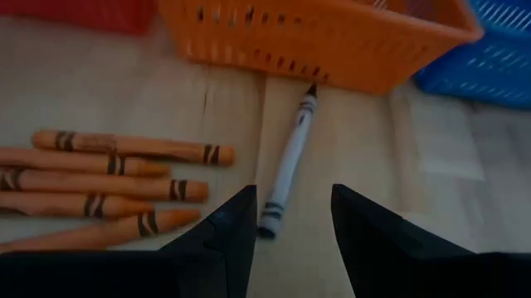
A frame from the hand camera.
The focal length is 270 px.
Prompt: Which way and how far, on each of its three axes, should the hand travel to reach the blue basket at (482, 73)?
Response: Right: 11.4 cm, up: 4.3 cm, forward: 6.5 cm.

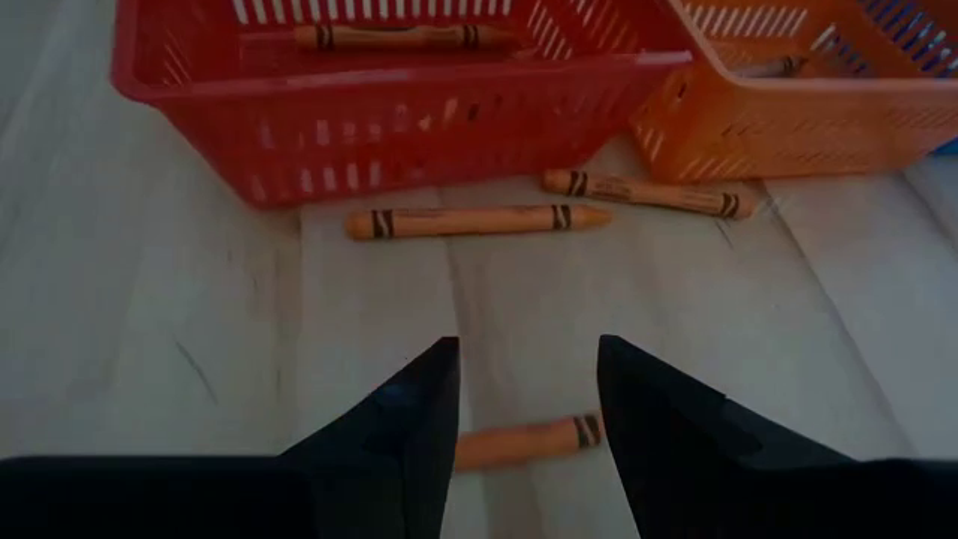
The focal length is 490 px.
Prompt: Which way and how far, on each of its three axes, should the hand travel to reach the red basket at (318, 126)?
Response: Left: 5.4 cm, up: 4.7 cm, forward: 3.7 cm.

